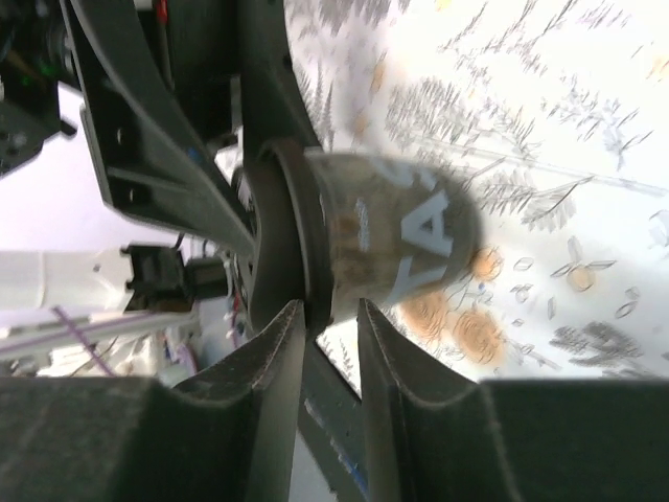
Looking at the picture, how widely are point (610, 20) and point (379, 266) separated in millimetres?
118

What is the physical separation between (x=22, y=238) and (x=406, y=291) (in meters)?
0.806

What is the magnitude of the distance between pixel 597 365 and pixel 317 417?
0.291m

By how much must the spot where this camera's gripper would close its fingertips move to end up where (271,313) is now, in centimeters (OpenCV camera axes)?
(-2.3, 0.3, 0.9)

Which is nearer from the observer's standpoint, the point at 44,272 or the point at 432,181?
the point at 432,181

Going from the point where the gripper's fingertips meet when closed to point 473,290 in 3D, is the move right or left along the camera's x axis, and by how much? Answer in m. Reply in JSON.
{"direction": "right", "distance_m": 0.072}

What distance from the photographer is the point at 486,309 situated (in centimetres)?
20.3

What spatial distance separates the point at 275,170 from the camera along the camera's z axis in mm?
155

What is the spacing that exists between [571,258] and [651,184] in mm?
38

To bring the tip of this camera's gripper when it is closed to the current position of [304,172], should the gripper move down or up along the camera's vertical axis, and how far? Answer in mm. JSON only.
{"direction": "up", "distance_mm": 49}

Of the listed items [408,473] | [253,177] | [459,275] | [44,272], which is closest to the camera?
[408,473]

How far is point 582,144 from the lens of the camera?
0.154 m

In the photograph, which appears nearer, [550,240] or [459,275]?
[550,240]

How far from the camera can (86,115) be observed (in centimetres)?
17.2

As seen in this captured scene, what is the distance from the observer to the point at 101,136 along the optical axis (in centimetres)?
17.6

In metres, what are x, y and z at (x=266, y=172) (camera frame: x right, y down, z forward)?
(-0.026, -0.032, 0.156)

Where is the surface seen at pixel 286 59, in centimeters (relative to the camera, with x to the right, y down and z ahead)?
(-2.5, -10.3, 21.5)

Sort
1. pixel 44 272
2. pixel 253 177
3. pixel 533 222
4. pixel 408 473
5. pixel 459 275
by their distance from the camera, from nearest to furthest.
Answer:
pixel 408 473 → pixel 253 177 → pixel 533 222 → pixel 459 275 → pixel 44 272

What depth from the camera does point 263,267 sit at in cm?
14.6

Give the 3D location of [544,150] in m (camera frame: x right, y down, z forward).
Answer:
(0.086, -0.043, 0.167)

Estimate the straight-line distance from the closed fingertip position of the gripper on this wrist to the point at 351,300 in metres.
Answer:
0.017

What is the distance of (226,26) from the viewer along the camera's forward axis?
0.205 metres

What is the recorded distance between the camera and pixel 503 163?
0.185 metres

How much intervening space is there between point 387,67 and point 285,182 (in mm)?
138

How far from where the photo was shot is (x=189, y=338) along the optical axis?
38.16 inches

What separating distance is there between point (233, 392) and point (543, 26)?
0.177m

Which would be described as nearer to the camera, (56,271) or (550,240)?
(550,240)
